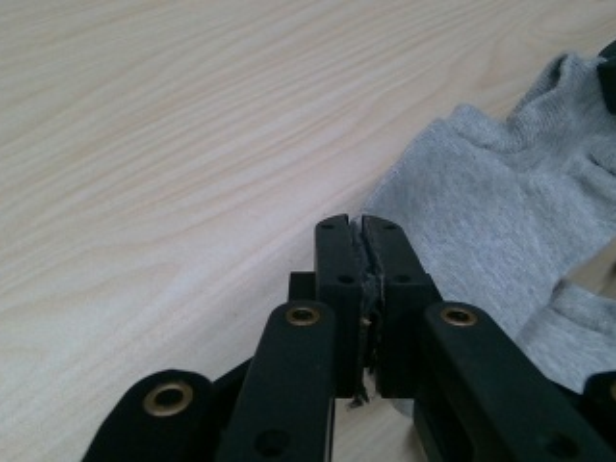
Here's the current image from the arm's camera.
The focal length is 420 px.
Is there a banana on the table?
No, there is not.
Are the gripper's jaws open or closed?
They appear closed.
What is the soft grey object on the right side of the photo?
A piece of grey fabric, possibly a garment.
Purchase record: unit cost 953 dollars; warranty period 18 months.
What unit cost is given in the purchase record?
953 dollars
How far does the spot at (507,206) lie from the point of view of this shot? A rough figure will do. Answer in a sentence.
Its depth is about 18 cm.
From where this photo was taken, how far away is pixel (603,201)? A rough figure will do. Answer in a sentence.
It's about 17 cm away.
